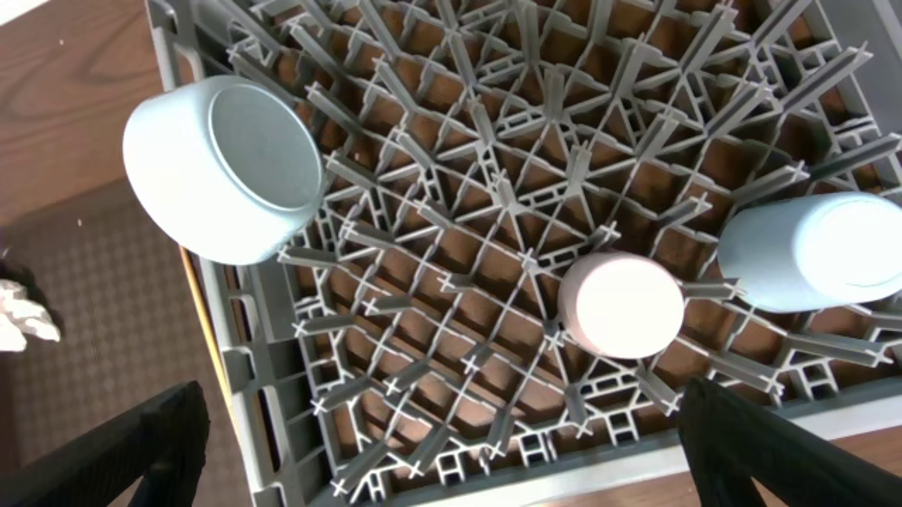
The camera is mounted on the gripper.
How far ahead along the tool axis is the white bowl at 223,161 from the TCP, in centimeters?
~16.7 cm
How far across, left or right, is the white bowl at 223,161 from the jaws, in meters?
Left: 0.120 m
